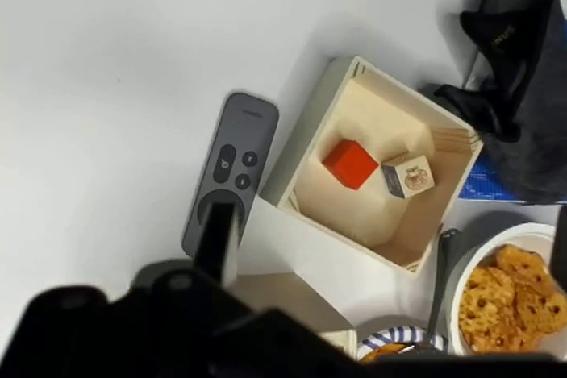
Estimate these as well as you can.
Question: In which direction, right or left, would the black cloth at (529, 117) travel across the frame if it were brought toward the middle?
Answer: Left.

Question: Suppose the picture is rotated 270 degrees clockwise. Is the black cloth at (529, 117) then in the bottom or top half?
Answer: Top.

Question: Suppose the remote at (235, 161) stays put and the red block at (350, 164) gets nudged toward it. Seen from the camera, does the red block at (350, 164) slide right or left?
Answer: Left.

Question: If this photo were flipped horizontally, left to right, would the red block at (350, 164) be on the right or left side of the remote at (235, 161)?
Answer: Left.

